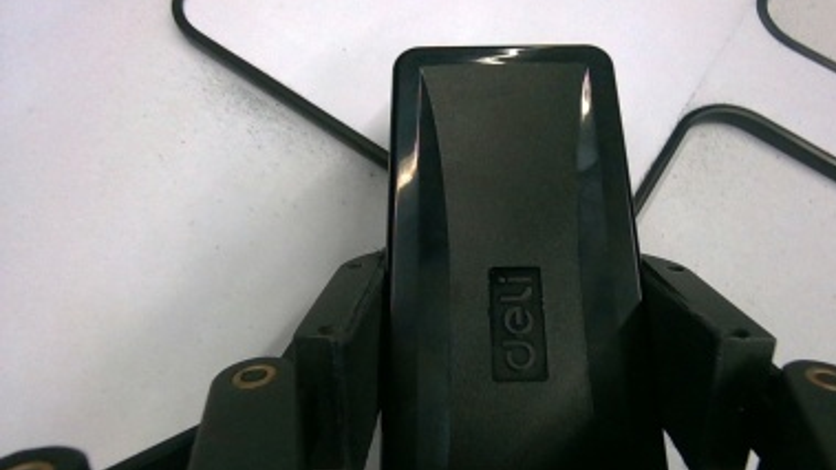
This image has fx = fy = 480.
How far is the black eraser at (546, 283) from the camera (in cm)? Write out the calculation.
True span ≈ 4.3 cm
Opposite edges: (389, 283), (640, 283)
Span in the image = 640 − 389 = 251 px
Distance from the camera = focal length × true span ÷ span in the image = 480 × 4.3 ÷ 251 = 8.2 cm
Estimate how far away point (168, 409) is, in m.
0.115
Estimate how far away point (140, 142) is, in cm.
14.1
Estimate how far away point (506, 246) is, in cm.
8.3
